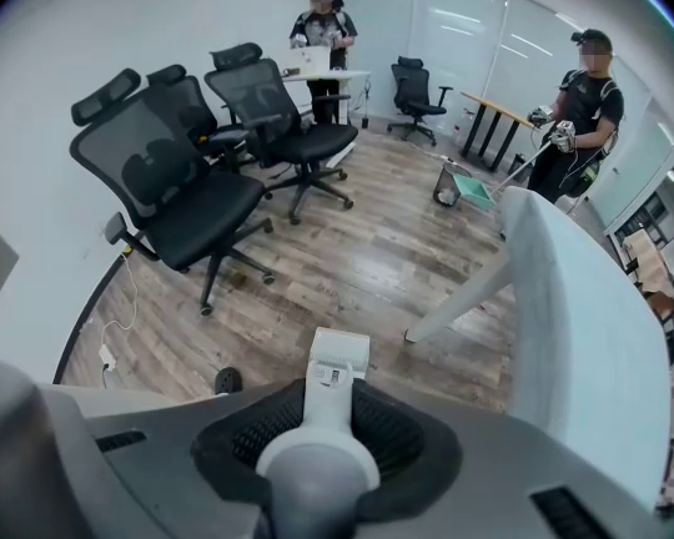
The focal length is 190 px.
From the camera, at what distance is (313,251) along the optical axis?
1.083 metres

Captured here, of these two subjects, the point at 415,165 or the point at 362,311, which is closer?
the point at 362,311

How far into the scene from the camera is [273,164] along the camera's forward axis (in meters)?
0.948

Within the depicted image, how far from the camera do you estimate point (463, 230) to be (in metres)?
1.211

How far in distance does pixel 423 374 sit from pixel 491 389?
394 mm

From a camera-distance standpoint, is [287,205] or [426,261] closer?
[426,261]

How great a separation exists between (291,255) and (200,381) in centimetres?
82.6

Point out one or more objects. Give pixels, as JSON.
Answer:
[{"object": "pan", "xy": [474, 191]}, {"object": "long pale handle", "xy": [524, 167]}]

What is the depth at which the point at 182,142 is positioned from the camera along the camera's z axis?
0.658 metres

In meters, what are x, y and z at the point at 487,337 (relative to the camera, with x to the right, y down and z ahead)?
(0.804, 0.343, 0.809)

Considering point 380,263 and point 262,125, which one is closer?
point 262,125

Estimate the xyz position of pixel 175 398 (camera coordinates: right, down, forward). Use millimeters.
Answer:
(-814, 630, 628)

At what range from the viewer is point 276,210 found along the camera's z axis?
128.7 centimetres

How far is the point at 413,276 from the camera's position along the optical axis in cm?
99.7

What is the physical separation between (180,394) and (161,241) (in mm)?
744

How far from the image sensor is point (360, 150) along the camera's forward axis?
5.907 ft

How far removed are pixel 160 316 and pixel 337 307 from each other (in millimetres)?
1073

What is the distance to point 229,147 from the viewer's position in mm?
692
